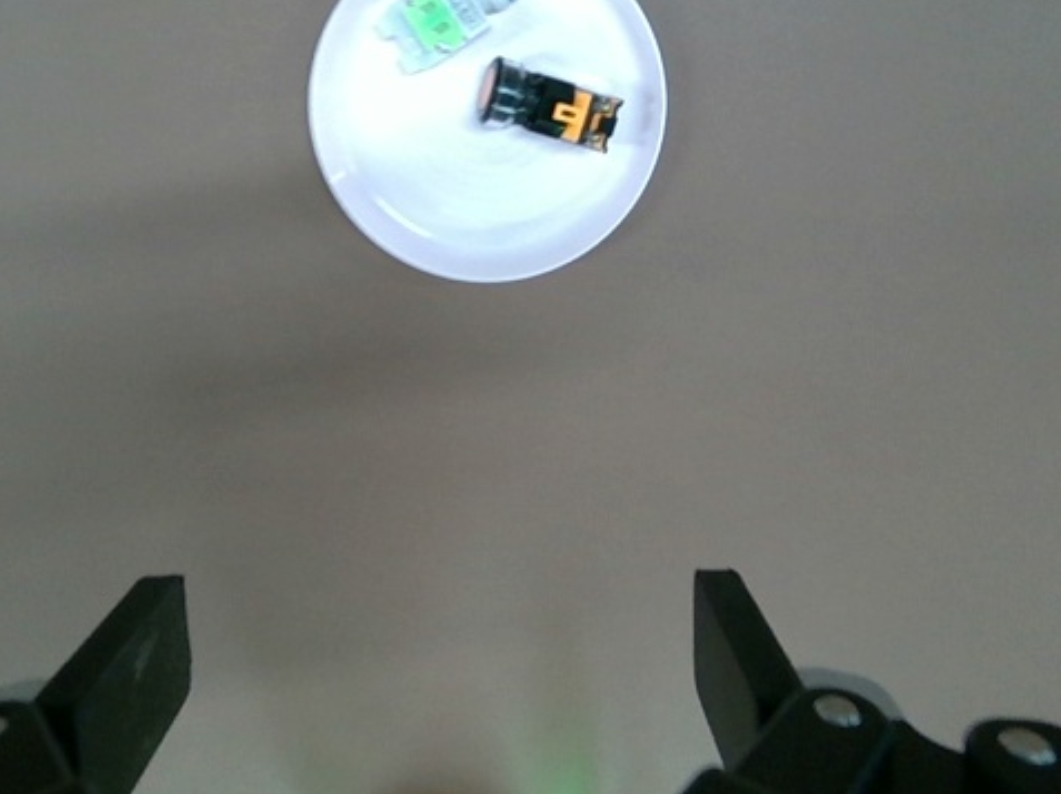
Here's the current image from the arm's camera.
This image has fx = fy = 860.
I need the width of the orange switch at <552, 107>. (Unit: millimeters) Looks like 29 mm.
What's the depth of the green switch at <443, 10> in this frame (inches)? Its depth is about 16.6 in.
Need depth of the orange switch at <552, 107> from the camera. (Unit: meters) Approximately 0.433 m.
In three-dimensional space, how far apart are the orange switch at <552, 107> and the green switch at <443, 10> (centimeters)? Straight line: 7.2 cm.
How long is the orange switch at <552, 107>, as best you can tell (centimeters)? Somewhere around 6.8 cm.
